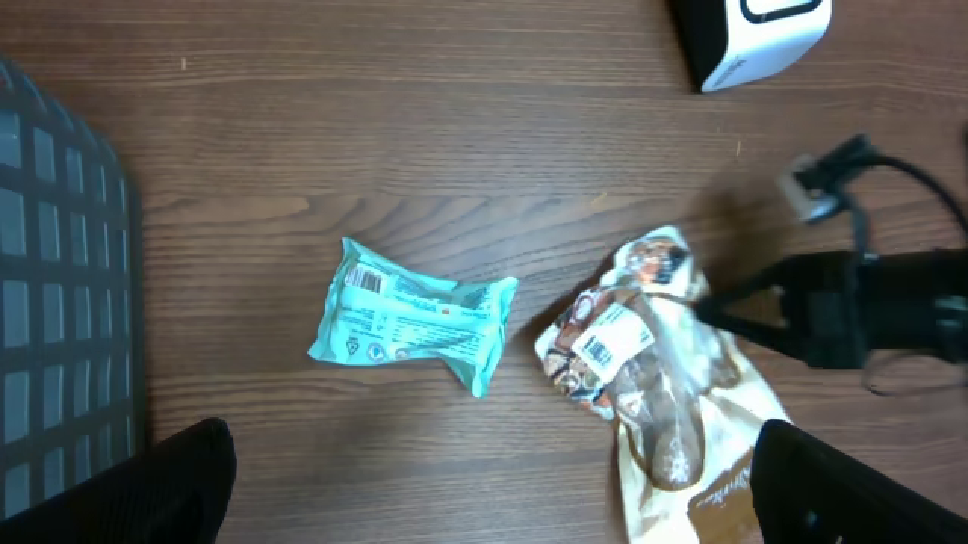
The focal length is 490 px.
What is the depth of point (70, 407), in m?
0.238
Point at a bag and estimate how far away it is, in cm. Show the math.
Pixel: (651, 363)
Endpoints: (595, 285), (720, 499)
Span in pixels = √((720 - 595)² + (499 - 285)²) = 248 px
Actual span ≈ 19.7 cm
Depth = focal length · actual span / span in pixels = 490 · 19.7 / 248 = 38.9 cm
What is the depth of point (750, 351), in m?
0.395
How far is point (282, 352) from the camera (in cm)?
34.1
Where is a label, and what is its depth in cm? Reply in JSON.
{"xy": [607, 336], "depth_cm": 35.7}
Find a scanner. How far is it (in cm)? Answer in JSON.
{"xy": [752, 35], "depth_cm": 34.9}
